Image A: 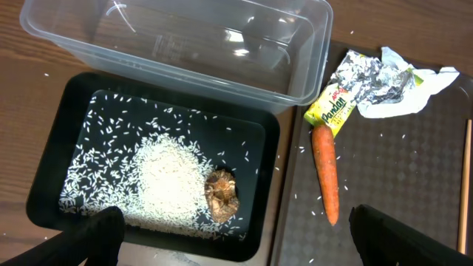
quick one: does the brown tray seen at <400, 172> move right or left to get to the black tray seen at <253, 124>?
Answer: left
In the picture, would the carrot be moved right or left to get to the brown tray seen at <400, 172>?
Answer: right
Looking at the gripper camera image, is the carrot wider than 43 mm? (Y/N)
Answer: N
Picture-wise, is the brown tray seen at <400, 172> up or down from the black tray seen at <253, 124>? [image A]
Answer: down
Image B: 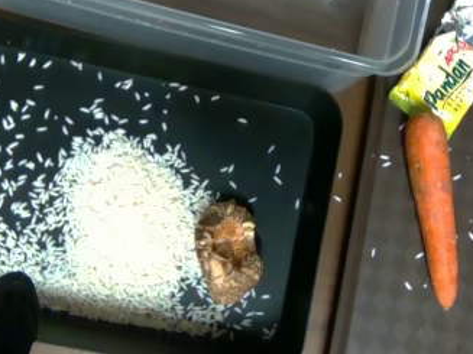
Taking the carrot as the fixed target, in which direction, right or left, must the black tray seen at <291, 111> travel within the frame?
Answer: right
